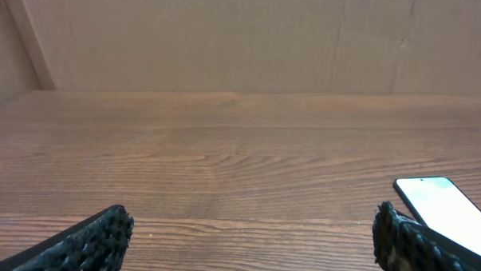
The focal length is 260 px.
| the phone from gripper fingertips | 0.310 m |
